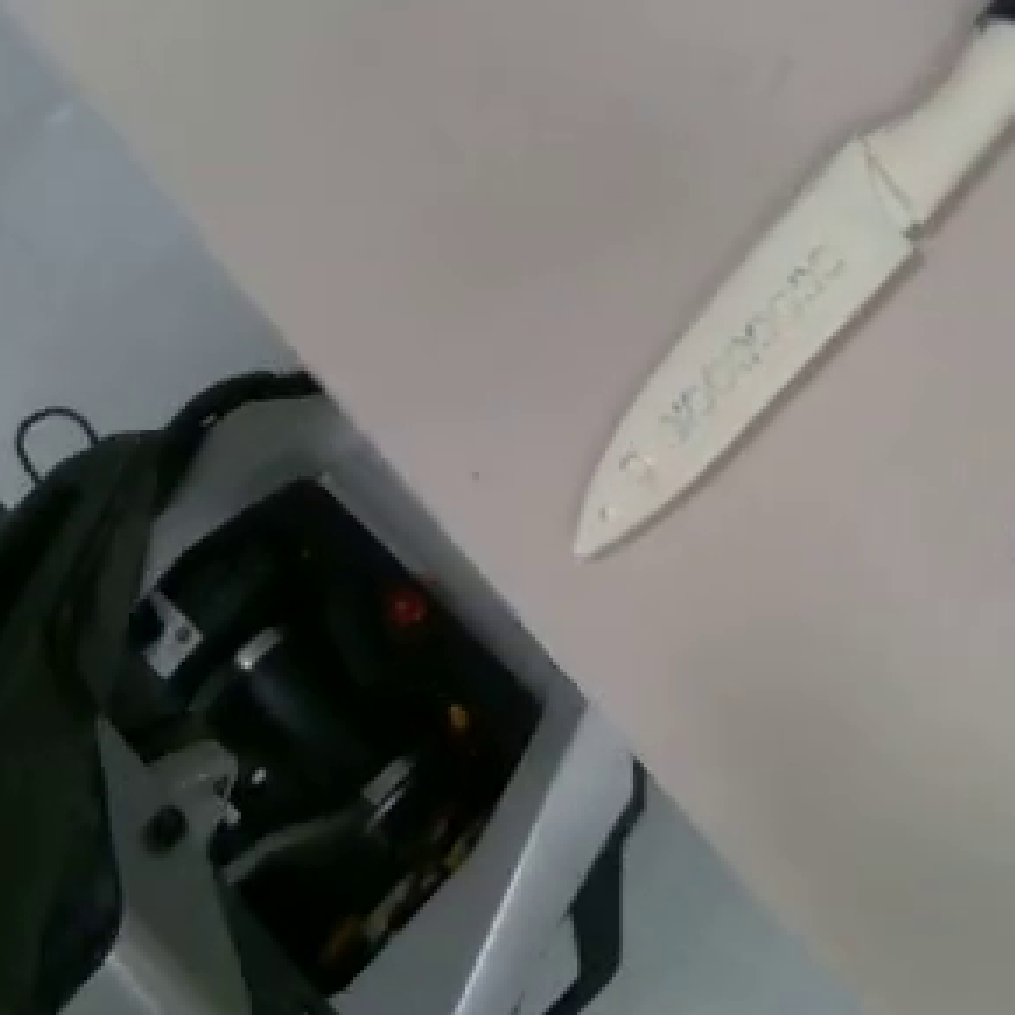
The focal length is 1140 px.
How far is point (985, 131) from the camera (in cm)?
24.4
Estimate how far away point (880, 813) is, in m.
0.254
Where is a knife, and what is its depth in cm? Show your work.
Position in the image: (813, 274)
Opposite edges: (826, 162), (916, 240)
Span in pixels = √((916 − 826)² + (240 − 162)²) = 119 px
True span ≈ 2.7 cm
Depth = focal length × true span / span in pixels = 1140 × 2.7 / 119 = 25.9 cm
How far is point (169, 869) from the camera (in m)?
0.319
